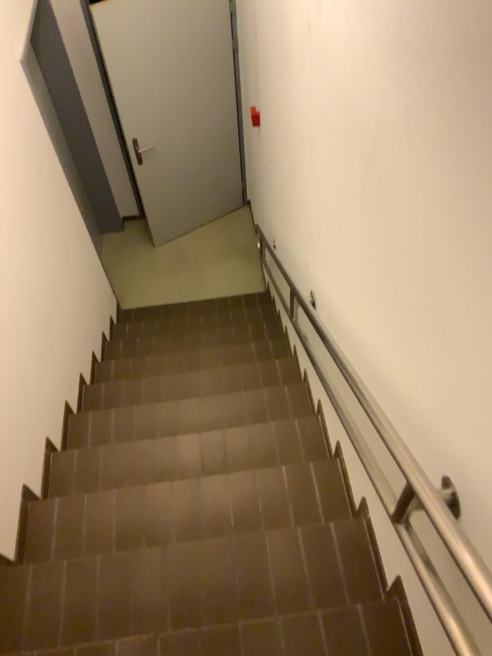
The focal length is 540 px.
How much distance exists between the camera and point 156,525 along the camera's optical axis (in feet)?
6.34

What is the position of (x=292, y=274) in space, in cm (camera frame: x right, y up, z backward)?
(24, 24, -276)

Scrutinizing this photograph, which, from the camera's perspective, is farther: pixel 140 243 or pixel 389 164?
pixel 140 243

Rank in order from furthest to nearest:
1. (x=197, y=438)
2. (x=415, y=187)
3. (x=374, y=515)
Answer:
(x=197, y=438) > (x=374, y=515) > (x=415, y=187)

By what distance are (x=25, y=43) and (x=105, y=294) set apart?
1745mm

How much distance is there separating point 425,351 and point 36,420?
170 centimetres

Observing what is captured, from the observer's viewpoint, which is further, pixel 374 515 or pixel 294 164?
pixel 294 164

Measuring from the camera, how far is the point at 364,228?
133 cm

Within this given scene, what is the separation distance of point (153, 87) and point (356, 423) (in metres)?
2.96

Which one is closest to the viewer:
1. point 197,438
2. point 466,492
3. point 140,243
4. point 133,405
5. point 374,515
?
point 466,492

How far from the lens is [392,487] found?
1.27 m

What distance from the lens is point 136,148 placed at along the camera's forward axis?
3.96 metres

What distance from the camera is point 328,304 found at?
6.28 ft

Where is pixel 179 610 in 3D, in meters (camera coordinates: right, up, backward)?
(-0.19, -0.83, -1.56)

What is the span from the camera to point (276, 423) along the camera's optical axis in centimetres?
243

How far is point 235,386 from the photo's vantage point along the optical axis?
2844 millimetres

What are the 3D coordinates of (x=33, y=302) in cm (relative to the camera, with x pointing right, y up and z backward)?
(-91, 8, -233)

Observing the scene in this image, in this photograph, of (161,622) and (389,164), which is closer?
(389,164)

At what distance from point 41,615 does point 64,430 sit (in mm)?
1022

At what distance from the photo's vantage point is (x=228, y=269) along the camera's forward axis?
4508 mm

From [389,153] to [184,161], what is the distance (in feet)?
11.4

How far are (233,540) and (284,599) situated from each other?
27cm

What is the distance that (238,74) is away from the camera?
12.0ft
